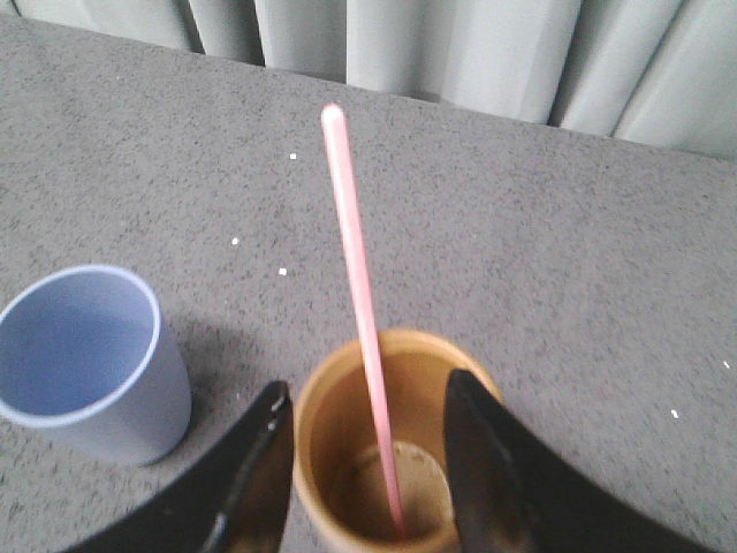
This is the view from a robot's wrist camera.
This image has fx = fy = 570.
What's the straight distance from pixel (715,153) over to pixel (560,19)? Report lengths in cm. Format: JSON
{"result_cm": 19.1}
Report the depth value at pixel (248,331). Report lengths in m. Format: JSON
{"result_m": 0.376}
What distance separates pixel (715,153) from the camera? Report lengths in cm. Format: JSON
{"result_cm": 48.6}
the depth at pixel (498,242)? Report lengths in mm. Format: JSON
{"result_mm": 419}
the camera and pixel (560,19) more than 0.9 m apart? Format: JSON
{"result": false}
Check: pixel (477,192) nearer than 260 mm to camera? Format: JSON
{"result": false}
